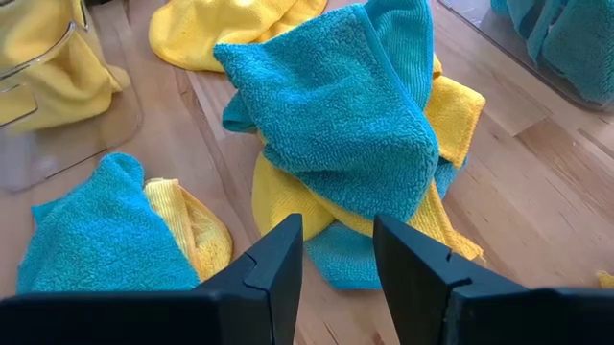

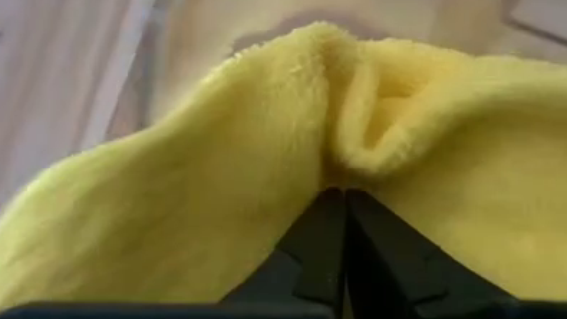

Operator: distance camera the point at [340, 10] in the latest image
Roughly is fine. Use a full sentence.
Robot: In camera coordinates, the point at [340, 10] in the latest image has a depth of 162 millimetres.
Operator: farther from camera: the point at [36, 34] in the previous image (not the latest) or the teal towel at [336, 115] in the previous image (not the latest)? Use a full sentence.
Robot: Of the point at [36, 34] in the previous image (not the latest) and the teal towel at [336, 115] in the previous image (not the latest), the more remote from the camera is the point at [36, 34] in the previous image (not the latest).
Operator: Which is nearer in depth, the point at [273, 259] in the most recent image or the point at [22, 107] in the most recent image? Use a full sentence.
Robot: For the point at [273, 259] in the most recent image versus the point at [22, 107] in the most recent image, closer to the camera is the point at [273, 259] in the most recent image.
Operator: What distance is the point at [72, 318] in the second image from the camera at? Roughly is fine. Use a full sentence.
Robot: The estimated depth of the point at [72, 318] in the second image from the camera is 37 millimetres.
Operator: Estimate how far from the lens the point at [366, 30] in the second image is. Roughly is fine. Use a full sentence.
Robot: The depth of the point at [366, 30] in the second image is 162 millimetres.
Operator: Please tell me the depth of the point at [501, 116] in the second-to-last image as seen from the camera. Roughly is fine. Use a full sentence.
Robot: Looking through the camera, the point at [501, 116] in the second-to-last image is about 269 millimetres away.
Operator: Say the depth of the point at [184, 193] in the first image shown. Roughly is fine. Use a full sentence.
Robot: Measured from the camera, the point at [184, 193] in the first image shown is 265 millimetres away.
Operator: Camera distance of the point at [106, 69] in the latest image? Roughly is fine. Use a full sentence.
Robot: The distance from the camera to the point at [106, 69] in the latest image is 166 millimetres.
